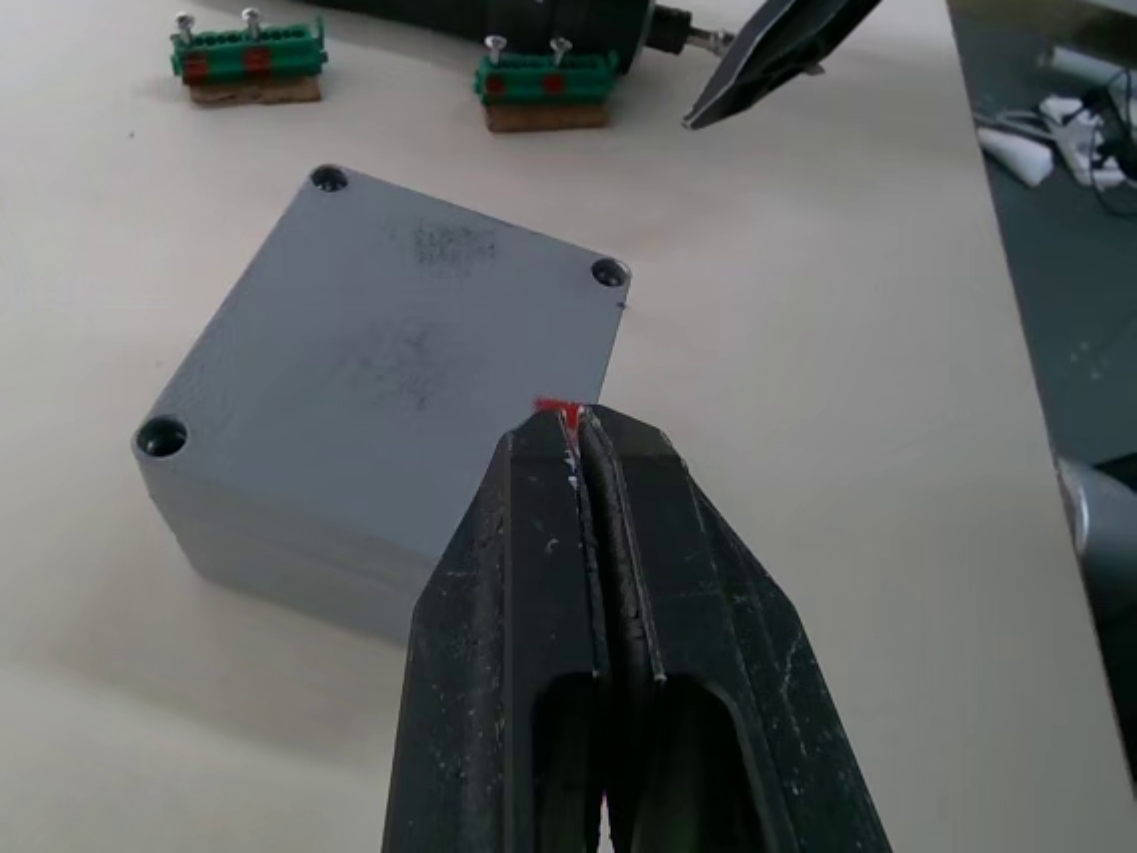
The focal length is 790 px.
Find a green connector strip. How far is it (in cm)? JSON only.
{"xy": [285, 51], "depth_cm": 23.8}
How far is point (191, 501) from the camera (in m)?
0.124
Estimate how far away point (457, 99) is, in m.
0.258
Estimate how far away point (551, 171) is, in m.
0.251
